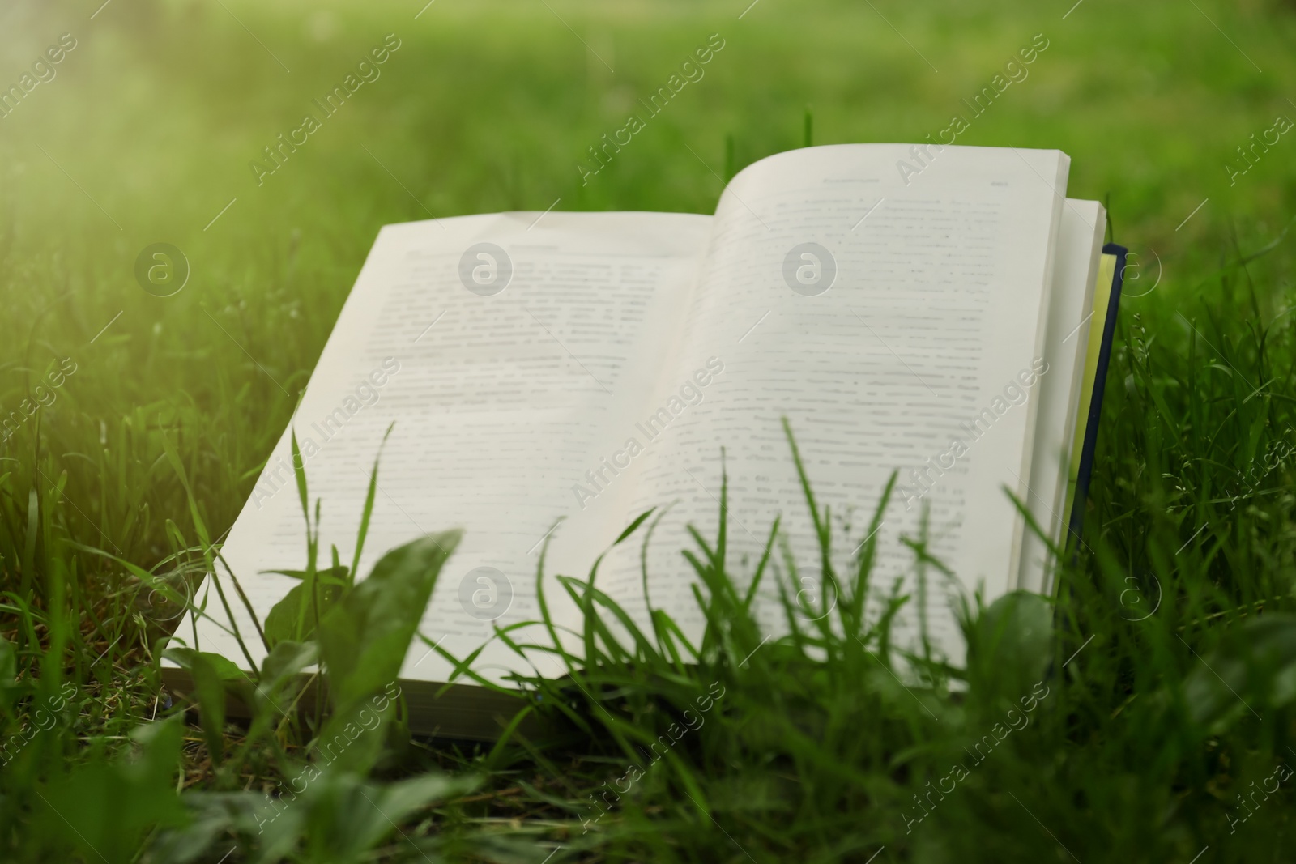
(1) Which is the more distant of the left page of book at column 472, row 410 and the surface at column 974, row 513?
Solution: That would be the left page of book at column 472, row 410.
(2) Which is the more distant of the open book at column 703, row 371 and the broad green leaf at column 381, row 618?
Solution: That would be the open book.
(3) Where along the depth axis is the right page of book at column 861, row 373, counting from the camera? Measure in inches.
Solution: Somewhere near 16.1 in.
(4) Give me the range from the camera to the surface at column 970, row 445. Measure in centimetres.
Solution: 38.8 cm from the camera.
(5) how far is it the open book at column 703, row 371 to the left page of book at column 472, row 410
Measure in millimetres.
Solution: Around 79 mm, point to point.
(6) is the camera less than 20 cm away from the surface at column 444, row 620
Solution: Nope.
